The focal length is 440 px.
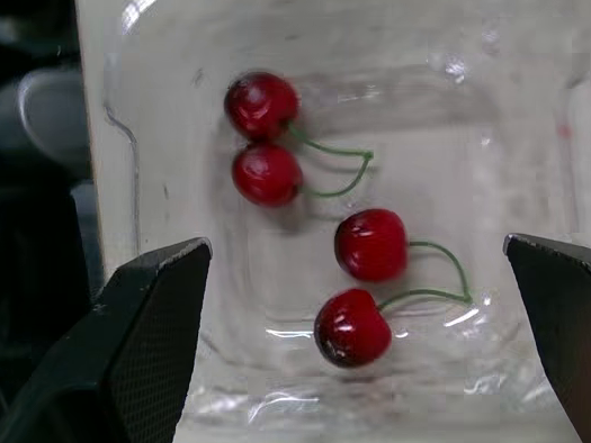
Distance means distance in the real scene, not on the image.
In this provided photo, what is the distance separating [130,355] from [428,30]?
19.0 centimetres

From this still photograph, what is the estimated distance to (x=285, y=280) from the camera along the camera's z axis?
20.5 centimetres

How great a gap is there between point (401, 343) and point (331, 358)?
0.116 feet

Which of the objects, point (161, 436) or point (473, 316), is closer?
point (161, 436)

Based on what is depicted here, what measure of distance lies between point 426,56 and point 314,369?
150mm

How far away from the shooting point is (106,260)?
222 mm

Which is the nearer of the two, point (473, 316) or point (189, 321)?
point (189, 321)

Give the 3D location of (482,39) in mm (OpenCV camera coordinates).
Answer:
(83, -81, 191)

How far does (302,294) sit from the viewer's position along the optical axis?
7.99 inches

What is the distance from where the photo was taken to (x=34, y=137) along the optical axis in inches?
13.58

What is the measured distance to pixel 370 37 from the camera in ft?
0.662

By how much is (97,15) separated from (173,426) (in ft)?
0.717

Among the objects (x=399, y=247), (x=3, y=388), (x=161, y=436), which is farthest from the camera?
(x=3, y=388)

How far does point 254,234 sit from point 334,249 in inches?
1.62

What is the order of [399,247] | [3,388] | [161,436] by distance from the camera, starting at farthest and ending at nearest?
[3,388] > [399,247] > [161,436]

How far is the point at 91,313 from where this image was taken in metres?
0.067

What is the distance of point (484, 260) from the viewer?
0.621 feet

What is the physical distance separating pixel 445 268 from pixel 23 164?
330 millimetres

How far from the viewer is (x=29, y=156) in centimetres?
35.1

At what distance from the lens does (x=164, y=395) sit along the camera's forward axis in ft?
0.240

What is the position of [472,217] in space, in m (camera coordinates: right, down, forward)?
(0.078, -0.002, 0.191)

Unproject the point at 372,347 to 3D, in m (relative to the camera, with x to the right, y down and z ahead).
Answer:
(0.030, 0.050, 0.173)
